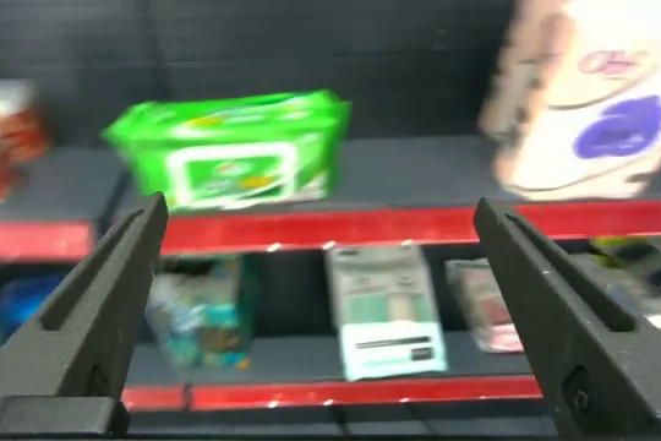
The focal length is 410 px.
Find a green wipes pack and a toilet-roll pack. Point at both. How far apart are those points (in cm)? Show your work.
Green wipes pack: at (228, 146), depth ≈ 37.2 cm
Toilet-roll pack: at (588, 110), depth ≈ 36.1 cm
Offset in the image plane ≈ 32.6 cm
Depth offset = 37.2 - 36.1 = 1.1 cm
Straight-line distance = sqrt(offset in the image plane^2 + depth offset^2) = sqrt(32.6^2 + 1.1^2) = 32.6 cm
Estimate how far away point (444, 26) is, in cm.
58.7
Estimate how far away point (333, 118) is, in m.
0.38
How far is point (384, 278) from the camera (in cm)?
73.0
